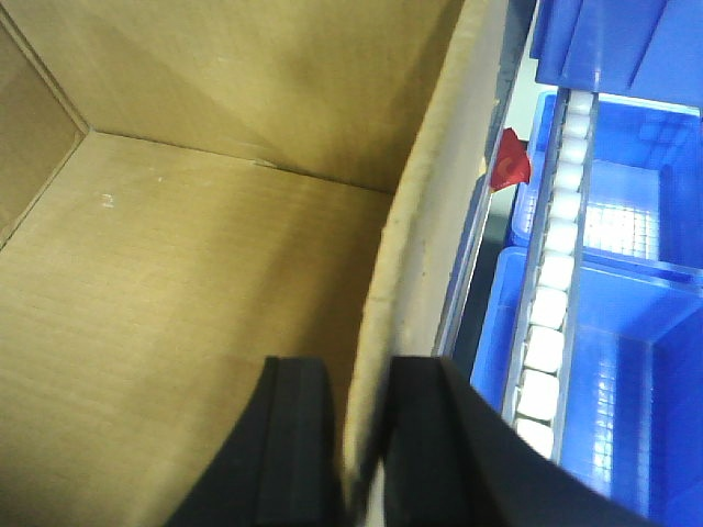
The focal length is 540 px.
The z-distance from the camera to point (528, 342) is 410 millimetres.
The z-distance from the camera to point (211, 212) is 340 millimetres.
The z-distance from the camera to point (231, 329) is 301 millimetres.
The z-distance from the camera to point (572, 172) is 520 millimetres.
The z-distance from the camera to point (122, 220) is 343 millimetres.
